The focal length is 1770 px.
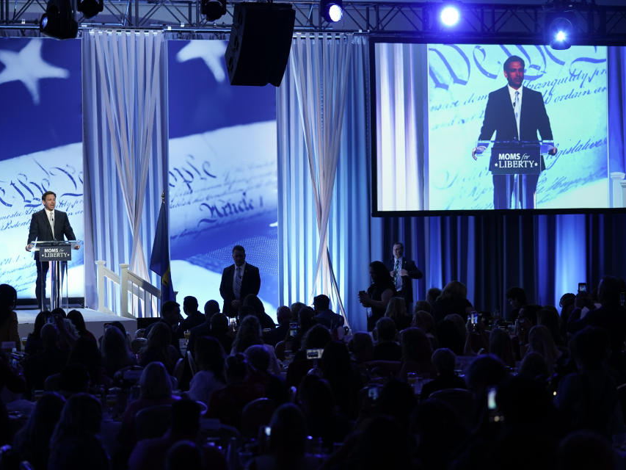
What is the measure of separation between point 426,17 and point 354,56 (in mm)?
2334

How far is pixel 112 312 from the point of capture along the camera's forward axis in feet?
72.9

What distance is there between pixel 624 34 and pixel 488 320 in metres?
7.84

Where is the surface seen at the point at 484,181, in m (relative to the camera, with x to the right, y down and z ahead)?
(2.21, -0.69, 22.77)

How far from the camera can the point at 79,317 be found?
44.0 ft

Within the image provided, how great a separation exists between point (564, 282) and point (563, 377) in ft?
54.8

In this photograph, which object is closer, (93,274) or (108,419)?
(108,419)

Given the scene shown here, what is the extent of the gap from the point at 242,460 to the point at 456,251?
18484mm

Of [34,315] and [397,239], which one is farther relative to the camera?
[397,239]

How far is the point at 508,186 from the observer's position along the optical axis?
22.8 metres

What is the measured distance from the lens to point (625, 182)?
76.6 feet

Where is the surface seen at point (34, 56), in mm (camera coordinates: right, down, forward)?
(-3571, -2288, 22598)

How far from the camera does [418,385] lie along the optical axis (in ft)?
33.0

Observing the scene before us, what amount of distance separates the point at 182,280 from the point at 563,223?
5892 mm

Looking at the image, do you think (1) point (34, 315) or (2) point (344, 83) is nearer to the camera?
(1) point (34, 315)

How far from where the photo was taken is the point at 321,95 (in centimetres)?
2426

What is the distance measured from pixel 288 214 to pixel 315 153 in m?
0.92

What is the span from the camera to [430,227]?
2511cm

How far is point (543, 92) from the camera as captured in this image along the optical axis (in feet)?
75.3

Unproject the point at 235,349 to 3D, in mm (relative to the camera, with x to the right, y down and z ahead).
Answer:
(-500, 734, 11351)

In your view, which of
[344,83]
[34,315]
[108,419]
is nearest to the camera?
[108,419]

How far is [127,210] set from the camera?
23.3 m

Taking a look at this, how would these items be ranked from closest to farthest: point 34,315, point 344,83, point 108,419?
point 108,419
point 34,315
point 344,83
